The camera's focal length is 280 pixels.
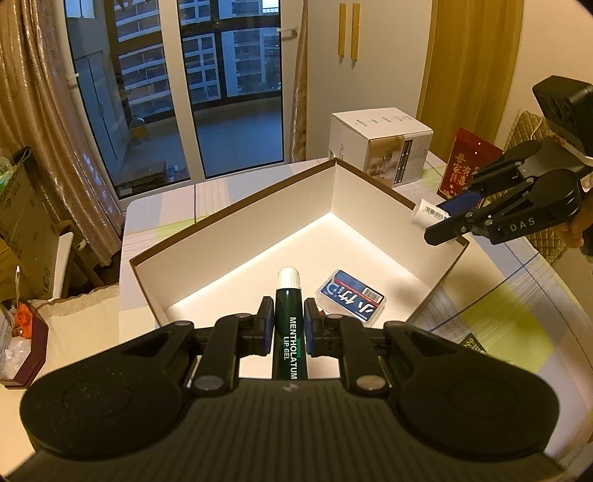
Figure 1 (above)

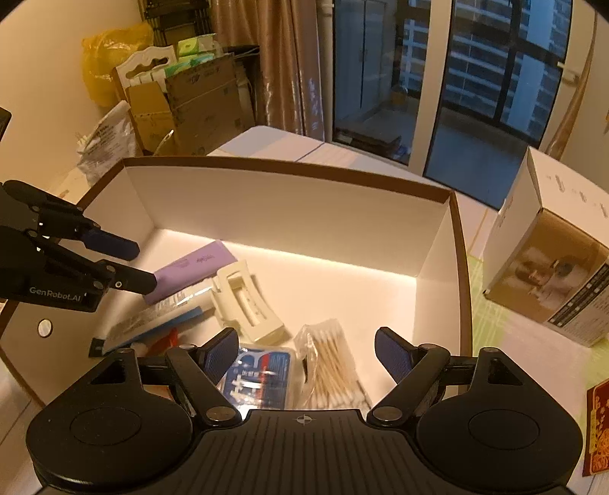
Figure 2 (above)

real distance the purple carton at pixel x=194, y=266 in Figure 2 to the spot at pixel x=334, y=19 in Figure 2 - 156.6 centimetres.
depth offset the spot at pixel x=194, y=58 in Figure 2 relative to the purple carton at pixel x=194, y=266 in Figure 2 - 54.4 centimetres.
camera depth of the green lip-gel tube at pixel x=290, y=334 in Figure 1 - 12.1 centimetres.
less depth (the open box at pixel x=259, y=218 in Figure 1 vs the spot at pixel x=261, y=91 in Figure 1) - The open box at pixel x=259, y=218 in Figure 1.
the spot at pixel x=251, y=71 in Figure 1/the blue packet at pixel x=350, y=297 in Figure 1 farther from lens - The spot at pixel x=251, y=71 in Figure 1.
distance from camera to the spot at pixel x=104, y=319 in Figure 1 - 62.0 centimetres.
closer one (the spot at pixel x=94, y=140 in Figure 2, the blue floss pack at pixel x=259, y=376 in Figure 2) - The blue floss pack at pixel x=259, y=376 in Figure 2.
